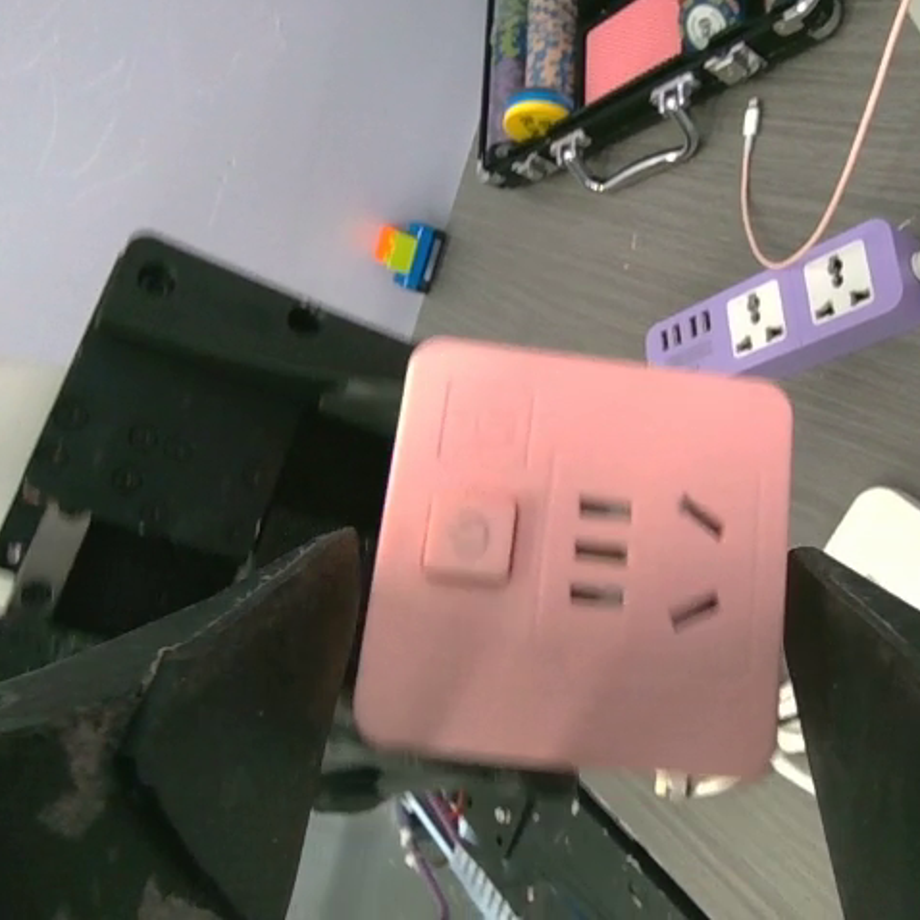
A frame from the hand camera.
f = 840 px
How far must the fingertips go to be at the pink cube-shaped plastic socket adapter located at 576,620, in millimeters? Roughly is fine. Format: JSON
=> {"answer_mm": 33}
